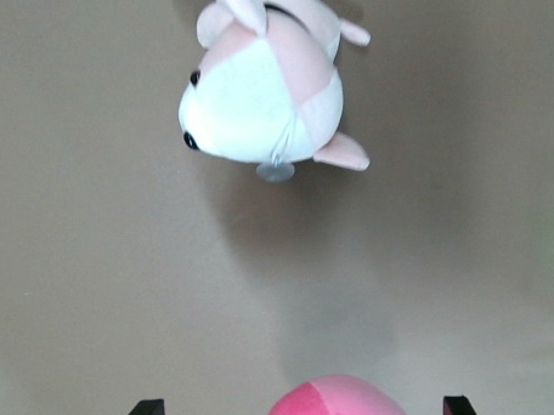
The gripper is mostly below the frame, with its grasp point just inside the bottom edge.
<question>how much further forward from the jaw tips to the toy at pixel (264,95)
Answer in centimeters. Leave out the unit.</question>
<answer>14.3</answer>
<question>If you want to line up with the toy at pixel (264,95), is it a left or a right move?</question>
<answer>left</answer>
